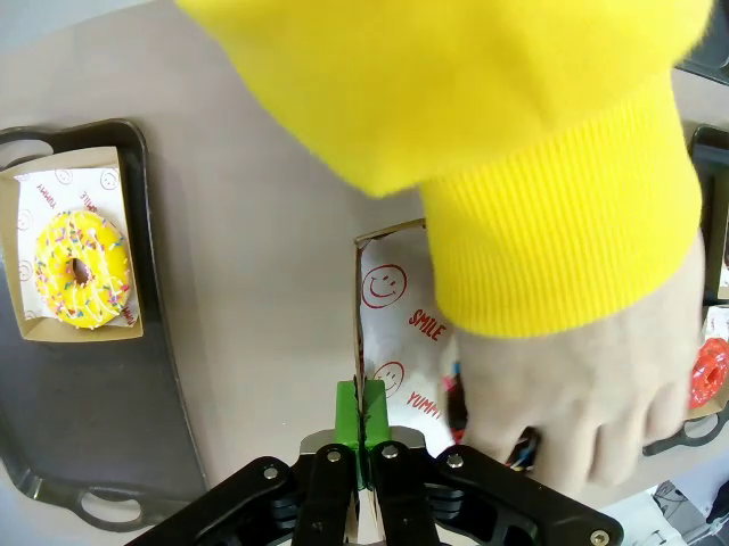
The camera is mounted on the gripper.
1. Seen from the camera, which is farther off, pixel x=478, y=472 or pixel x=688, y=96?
pixel x=688, y=96
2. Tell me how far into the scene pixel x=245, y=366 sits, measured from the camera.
33.1 cm
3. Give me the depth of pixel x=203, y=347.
32.3 cm
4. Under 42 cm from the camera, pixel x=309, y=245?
yes
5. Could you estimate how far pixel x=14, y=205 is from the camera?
25.4 cm
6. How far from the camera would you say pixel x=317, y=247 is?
31.2 cm
